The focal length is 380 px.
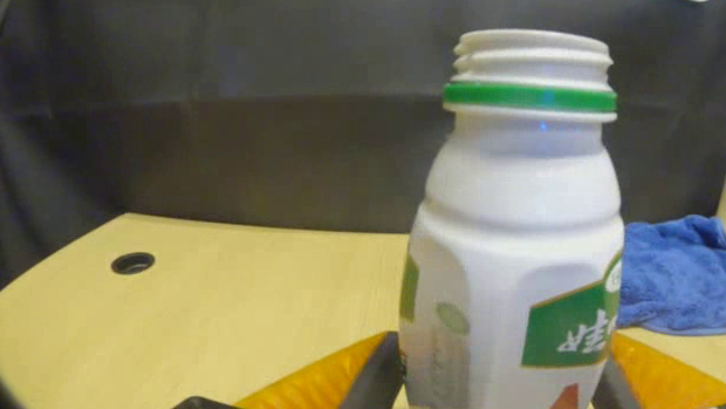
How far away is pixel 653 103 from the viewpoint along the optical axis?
0.358 meters

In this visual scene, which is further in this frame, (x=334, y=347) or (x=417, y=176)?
(x=417, y=176)

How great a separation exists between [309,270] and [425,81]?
273 mm

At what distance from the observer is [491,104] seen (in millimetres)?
71

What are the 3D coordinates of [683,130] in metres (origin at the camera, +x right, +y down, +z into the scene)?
(0.436, -0.112, 0.362)

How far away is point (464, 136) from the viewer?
0.081 metres

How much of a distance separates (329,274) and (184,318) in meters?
0.167

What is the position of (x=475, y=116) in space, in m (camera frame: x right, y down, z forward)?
(0.024, -0.022, 0.076)

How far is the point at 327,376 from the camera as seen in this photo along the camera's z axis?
0.117m

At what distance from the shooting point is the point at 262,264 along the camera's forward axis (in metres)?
0.420

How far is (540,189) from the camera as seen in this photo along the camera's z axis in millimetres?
69

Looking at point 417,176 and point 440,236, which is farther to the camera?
point 417,176

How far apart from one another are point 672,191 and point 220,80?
655 mm

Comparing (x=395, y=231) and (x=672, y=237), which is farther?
(x=395, y=231)

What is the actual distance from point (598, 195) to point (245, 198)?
47.6 centimetres

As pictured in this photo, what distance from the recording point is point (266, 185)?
18.90 inches

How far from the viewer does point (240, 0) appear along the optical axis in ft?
1.300
